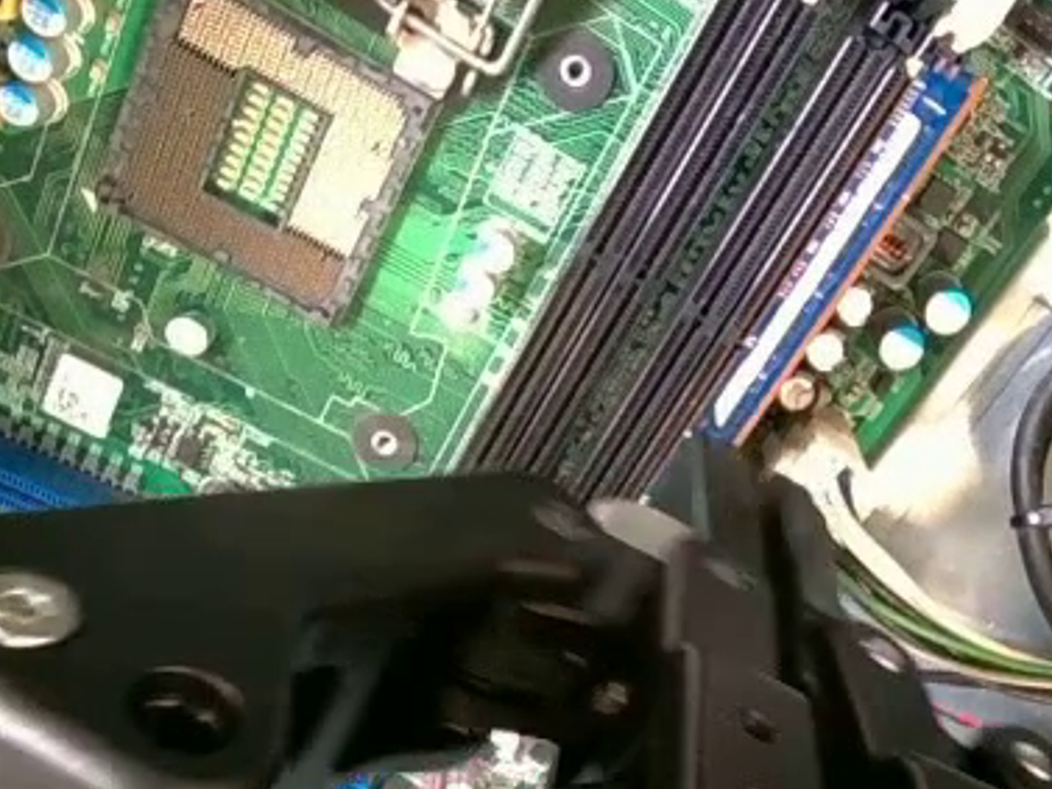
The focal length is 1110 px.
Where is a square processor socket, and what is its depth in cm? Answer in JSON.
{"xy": [266, 146], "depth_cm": 18.0}
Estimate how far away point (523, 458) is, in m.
0.204
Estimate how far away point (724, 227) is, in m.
0.185
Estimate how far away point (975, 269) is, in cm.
19.4
